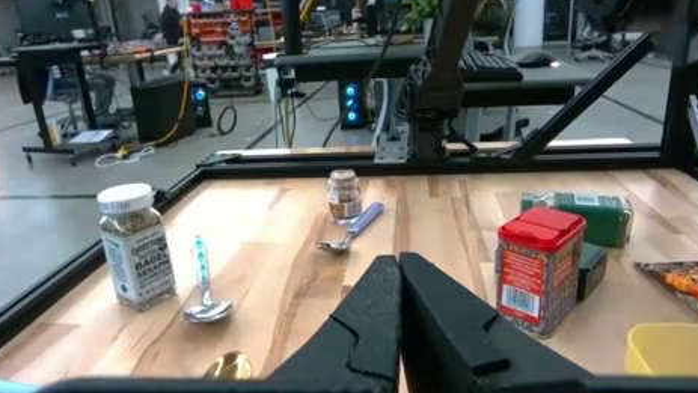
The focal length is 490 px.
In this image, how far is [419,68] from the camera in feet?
2.249

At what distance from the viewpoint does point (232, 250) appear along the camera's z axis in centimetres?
55.3

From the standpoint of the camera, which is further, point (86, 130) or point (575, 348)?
point (86, 130)

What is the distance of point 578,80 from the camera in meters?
1.157

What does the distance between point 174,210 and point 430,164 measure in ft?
1.256

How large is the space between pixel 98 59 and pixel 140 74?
46.7 cm

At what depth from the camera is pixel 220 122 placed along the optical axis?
478.2 cm

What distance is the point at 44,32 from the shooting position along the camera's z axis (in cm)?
381.3

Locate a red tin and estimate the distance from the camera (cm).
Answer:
(538,267), 35.4 cm

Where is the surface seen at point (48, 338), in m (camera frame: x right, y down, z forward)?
(-0.255, 0.120, 0.414)

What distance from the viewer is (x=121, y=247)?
42.9 centimetres

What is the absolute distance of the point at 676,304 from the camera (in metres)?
0.398

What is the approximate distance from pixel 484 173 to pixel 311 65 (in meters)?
0.637

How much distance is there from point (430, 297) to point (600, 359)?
327mm

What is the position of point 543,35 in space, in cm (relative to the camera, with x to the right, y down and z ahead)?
(172.4, -143.3, 428.3)

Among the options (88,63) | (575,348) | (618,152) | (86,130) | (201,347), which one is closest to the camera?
(575,348)

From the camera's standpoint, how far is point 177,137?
466.6 cm

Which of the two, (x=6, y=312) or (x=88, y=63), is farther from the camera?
(x=88, y=63)
